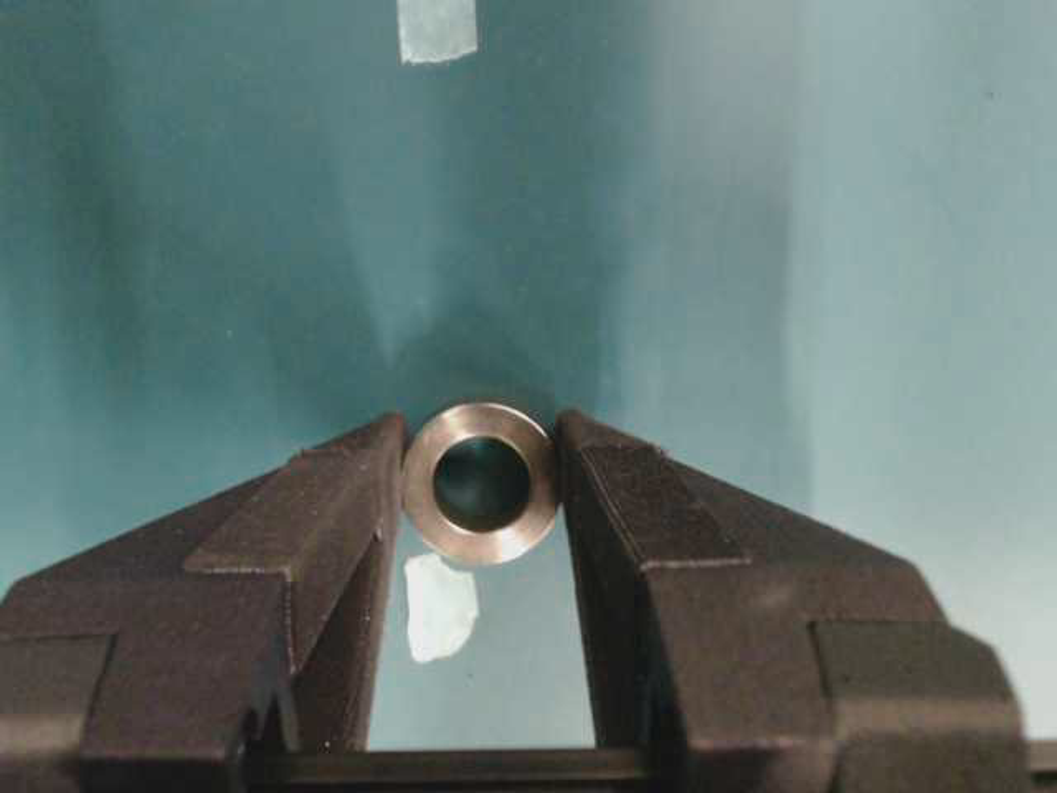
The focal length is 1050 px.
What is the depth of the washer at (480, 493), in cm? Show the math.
Real size ≈ 2.3 cm
Edge pixels: (480, 403), (480, 564)
Apparent size = 564 - 403 = 161 px
Depth = focal length × real size / apparent size = 1050 × 2.3 / 161 = 15.0 cm
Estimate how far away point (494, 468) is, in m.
0.152
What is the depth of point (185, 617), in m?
0.073
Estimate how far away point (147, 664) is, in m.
0.068
